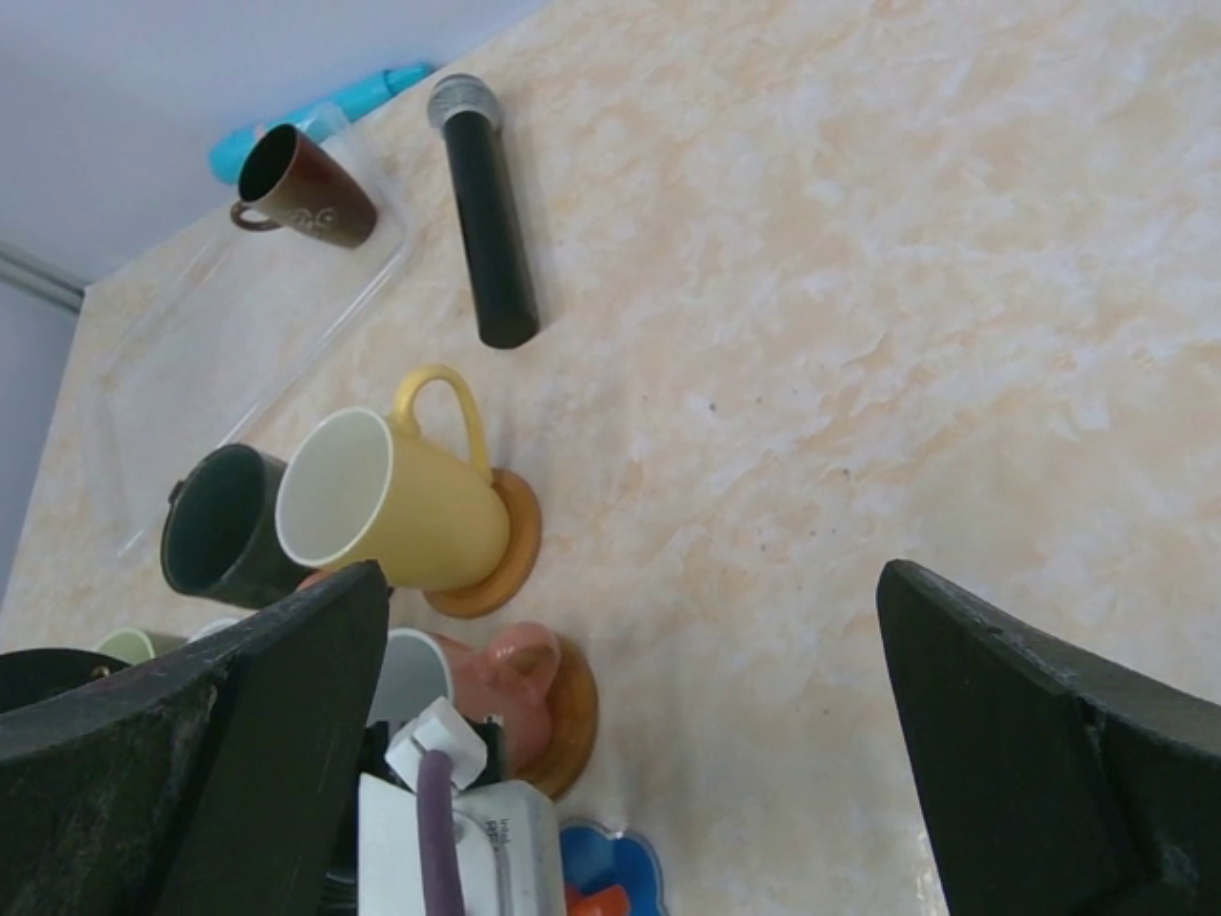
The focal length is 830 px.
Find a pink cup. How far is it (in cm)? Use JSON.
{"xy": [493, 678], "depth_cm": 35.6}
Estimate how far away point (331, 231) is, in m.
0.64
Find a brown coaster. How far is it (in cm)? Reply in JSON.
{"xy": [470, 602], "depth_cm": 46.3}
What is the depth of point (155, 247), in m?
0.85
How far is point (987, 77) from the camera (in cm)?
42.2
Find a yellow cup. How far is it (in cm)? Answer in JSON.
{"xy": [386, 500], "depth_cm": 37.8}
